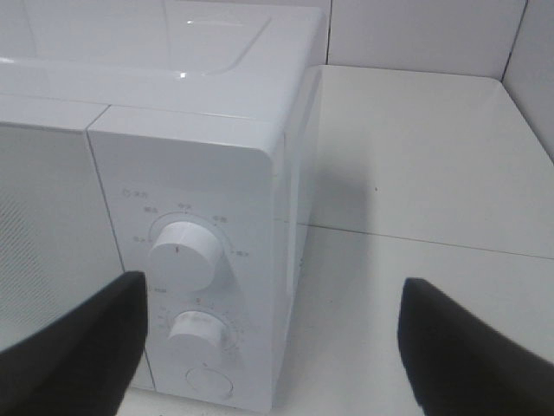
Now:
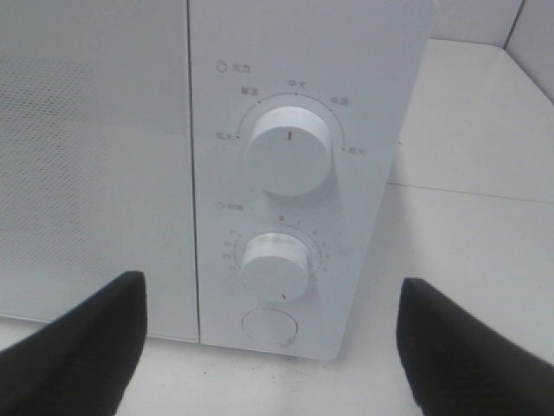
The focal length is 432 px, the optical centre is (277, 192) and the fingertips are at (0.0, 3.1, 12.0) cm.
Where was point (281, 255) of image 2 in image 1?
[195, 333]
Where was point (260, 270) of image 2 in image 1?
[180, 344]
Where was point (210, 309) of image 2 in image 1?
[158, 366]
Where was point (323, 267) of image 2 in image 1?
[241, 339]
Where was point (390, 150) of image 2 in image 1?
[269, 253]
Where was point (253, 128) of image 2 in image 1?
[158, 236]
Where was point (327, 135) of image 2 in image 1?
[213, 245]
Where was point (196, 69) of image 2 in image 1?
[109, 194]
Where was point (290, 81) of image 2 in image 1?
[179, 204]
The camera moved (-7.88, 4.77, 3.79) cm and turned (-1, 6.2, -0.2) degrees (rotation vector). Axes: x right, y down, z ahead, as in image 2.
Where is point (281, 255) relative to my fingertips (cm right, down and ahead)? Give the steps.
Same point in image 1: (195, 333)
Lens distortion: small
Without the rotation = (195, 333) rotated by (1, -6.2, 0.2) degrees = (145, 328)
Shift in x = 145 - 281 = -136 px
Pixels from centre = 145 - 277 = -132 px
Depth = (focal length · move right - pixels from centre · move ahead) / shift = (432 · (-7.88) - (-132) · 3.79) / (-136) = (-3404.16 - (-500.28)) / (-136) = -2903.88 / (-136) = 21.4 cm
Right of the camera = (x - centre x) · depth / focal length = (281 - 277) · 21.4 / 432 = 0.2 cm
Down from the camera = (y - centre y) · depth / focal length = (255 - 192) · 21.4 / 432 = 3.1 cm
Offset = (right, down, depth) - fingertips = (0.2, 3.1, 21.4) - (0.0, 3.1, 12.0) = (0.2, 0.0, 9.4) cm
Would the fingertips close on that exact spot? no
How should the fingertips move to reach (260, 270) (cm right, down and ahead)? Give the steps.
Same point in image 1: (180, 344)
Lens distortion: small
Without the rotation = (180, 344) rotated by (1, -6.2, 0.2) degrees = (130, 340)
Shift in x = 130 - 260 = -130 px
Pixels from centre = 130 - 277 = -147 px
Depth = (focal length · move right - pixels from centre · move ahead) / shift = (432 · (-7.88) - (-147) · 3.79) / (-130) = (-3404.16 - (-557.13)) / (-130) = -2847.03 / (-130) = 21.9 cm
Right of the camera = (x - centre x) · depth / focal length = (260 - 277) · 21.9 / 432 = -0.9 cm
Down from the camera = (y - centre y) · depth / focal length = (270 - 192) · 21.9 / 432 = 4.0 cm
Offset = (right, down, depth) - fingertips = (-0.9, 4.0, 21.9) - (0.0, 3.1, 12.0) = (-0.9, 0.9, 9.9) cm
Would the fingertips close on that exact spot? no
